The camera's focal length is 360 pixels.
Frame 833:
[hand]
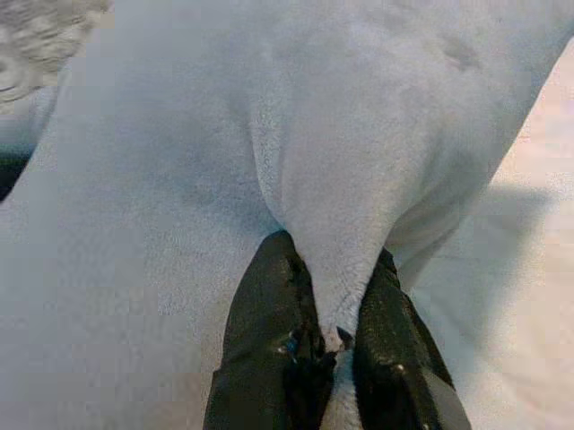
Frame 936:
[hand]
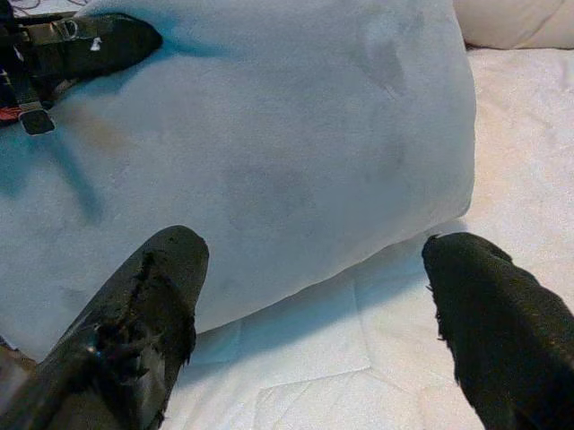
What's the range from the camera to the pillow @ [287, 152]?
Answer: That's 23.6 cm.
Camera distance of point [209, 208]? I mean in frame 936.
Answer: Maybe 23.3 cm.
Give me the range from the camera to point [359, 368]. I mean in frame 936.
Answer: Approximately 27.1 cm.
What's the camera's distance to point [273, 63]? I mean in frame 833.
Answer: That's 10.4 cm.
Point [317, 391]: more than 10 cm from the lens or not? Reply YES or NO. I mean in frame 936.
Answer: YES
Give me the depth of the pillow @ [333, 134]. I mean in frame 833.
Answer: Estimated at 8.2 cm.
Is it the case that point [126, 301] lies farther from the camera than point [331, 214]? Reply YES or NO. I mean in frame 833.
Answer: YES
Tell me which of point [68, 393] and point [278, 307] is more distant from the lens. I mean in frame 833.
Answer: Point [68, 393] sits farther back.
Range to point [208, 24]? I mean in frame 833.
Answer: Point [208, 24] sits about 11.7 cm away.
